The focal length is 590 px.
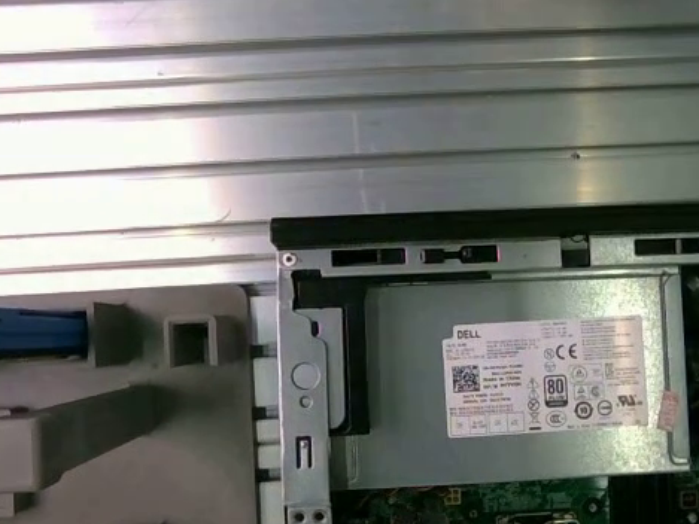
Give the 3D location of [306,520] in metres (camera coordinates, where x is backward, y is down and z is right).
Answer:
(-0.200, 0.090, -0.015)

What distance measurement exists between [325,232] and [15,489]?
16.1 centimetres

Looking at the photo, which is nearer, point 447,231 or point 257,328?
point 447,231

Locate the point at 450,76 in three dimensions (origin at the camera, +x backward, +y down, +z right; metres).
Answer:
(-0.395, -0.122, 0.067)

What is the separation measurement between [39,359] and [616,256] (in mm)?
279

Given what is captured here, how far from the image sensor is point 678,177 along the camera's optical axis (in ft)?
1.252

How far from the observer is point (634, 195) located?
38.1cm

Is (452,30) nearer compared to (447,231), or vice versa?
(447,231)

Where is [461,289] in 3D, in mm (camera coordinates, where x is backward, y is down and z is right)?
(-221, 11, 42)

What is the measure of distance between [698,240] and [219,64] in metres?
0.311

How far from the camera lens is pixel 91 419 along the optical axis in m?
0.292

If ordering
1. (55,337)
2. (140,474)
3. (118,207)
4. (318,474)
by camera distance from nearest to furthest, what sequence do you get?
1. (318,474)
2. (55,337)
3. (140,474)
4. (118,207)

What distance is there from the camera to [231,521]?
1.195ft

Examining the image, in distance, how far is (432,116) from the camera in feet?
1.288

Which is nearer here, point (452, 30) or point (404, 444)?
point (404, 444)

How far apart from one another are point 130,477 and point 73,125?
0.230m

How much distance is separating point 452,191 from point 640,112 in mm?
137

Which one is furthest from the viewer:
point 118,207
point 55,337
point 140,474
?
point 118,207

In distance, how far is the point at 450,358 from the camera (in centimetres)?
21.8

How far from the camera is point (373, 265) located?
0.703 feet

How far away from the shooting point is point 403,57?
398 millimetres

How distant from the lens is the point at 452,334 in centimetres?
21.9

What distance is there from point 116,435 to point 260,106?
221 millimetres
